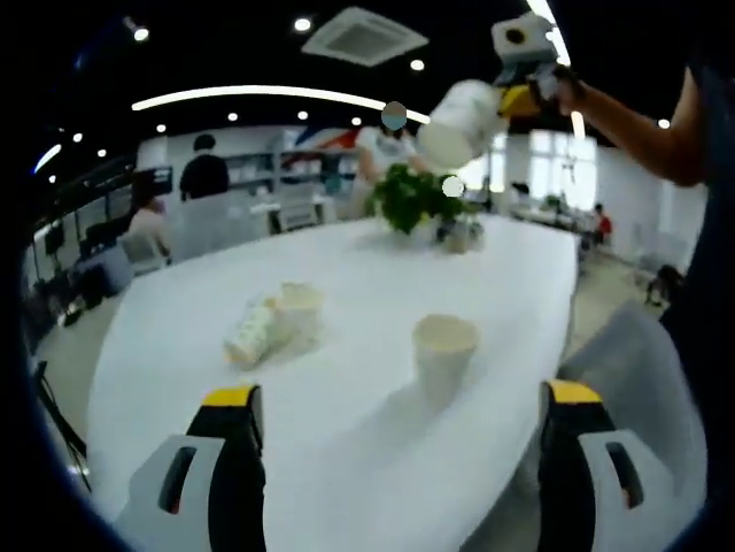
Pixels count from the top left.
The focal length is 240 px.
camera distance the point at (527,225) minus the point at (541,262) (m): 0.82
the point at (551,204) z-depth (m): 3.30
the point at (473,171) observed depth (m): 5.11
